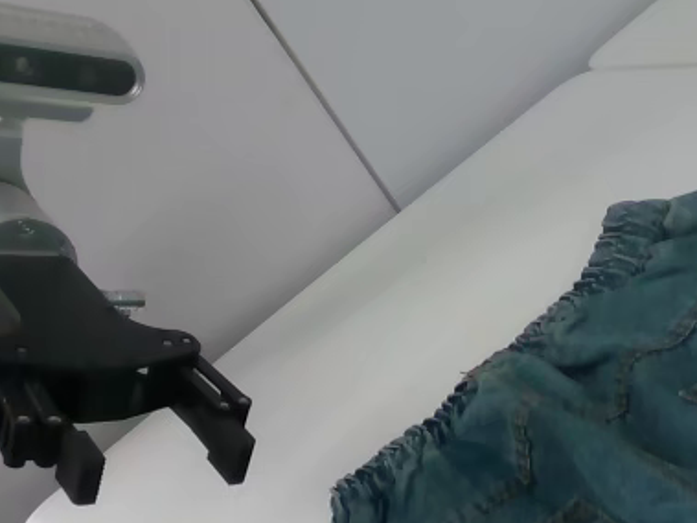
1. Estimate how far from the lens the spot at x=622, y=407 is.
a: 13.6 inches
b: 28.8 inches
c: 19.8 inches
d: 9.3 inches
c: 19.8 inches
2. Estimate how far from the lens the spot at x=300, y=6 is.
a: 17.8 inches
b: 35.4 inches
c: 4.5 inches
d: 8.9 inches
b: 35.4 inches
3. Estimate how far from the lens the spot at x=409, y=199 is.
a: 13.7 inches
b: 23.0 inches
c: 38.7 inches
c: 38.7 inches
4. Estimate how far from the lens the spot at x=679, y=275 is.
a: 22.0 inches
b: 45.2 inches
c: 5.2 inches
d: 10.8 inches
a: 22.0 inches
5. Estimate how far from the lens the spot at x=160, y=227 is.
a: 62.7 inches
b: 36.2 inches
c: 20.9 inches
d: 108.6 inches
b: 36.2 inches
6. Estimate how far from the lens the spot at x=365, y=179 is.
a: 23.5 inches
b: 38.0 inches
b: 38.0 inches
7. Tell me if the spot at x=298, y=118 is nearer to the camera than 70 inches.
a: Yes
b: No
a: Yes
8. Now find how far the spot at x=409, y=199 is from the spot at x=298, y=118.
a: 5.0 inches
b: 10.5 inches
a: 5.0 inches
